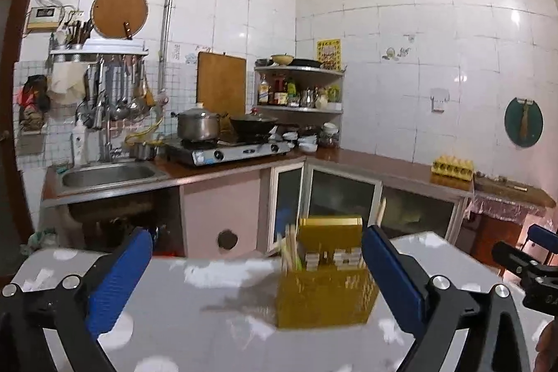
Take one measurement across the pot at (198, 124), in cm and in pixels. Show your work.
Real size ≈ 25.2 cm
Edge pixels: (177, 130), (220, 117)
Size in the image = √((220 − 177)² + (130 − 117)²) = 45 px
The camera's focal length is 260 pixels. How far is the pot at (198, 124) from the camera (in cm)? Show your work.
Distance = focal length × real size / size in the image = 260 × 25.2 / 45 = 145.6 cm
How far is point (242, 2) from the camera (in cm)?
181.2
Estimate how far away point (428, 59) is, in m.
1.457
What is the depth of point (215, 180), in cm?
128.7
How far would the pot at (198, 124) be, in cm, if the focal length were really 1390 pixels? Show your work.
Distance = focal length × real size / size in the image = 1390 × 25.2 / 45 = 778.4 cm
